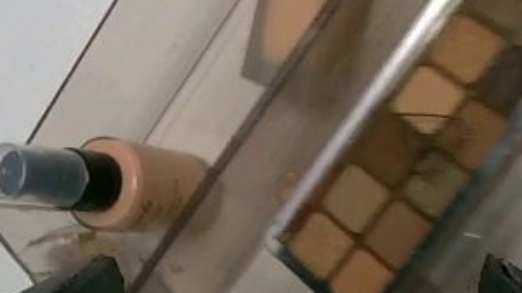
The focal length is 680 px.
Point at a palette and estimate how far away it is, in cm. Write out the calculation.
Position in the image: (437, 123)
Edges: (370, 87), (487, 174)
Apparent span = √((487 - 370)² + (174 - 87)²) = 146 px
True span ≈ 5.0 cm
Distance from the camera = focal length × true span / apparent span = 680 × 5.0 / 146 = 23.3 cm
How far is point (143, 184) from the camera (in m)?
0.247
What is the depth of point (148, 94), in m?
0.306
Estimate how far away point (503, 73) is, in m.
0.215
